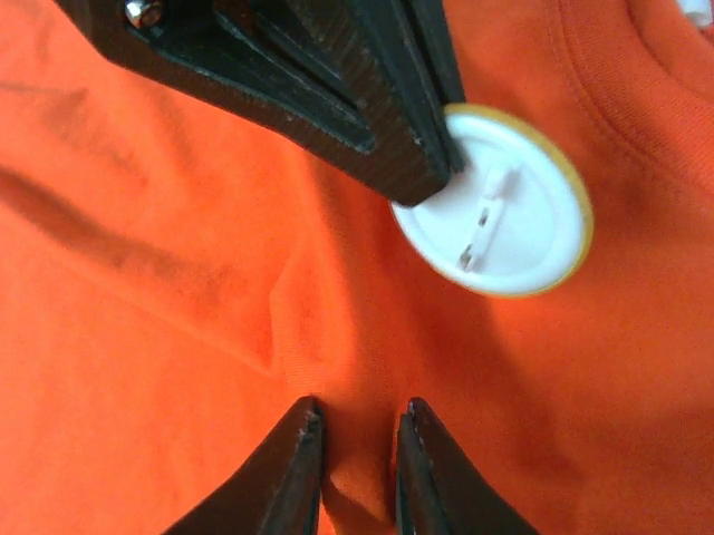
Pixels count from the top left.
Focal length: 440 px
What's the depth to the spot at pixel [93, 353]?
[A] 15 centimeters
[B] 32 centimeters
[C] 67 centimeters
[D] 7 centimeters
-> [A] 15 centimeters
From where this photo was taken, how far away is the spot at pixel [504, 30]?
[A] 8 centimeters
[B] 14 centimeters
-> [B] 14 centimeters
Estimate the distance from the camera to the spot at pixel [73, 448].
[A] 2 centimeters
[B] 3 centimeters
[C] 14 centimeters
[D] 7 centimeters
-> [C] 14 centimeters
